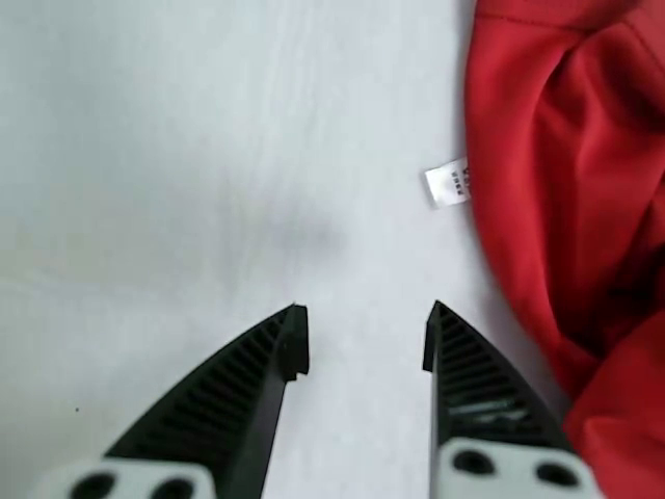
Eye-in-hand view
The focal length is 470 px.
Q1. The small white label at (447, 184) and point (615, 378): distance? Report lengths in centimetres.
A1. 8.9 centimetres

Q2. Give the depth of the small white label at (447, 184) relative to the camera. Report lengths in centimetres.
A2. 17.8 centimetres

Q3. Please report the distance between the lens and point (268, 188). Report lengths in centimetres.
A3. 17.8 centimetres

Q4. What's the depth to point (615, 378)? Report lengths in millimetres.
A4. 163 millimetres

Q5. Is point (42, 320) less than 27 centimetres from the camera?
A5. yes

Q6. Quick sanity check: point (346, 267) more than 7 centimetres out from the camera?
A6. yes

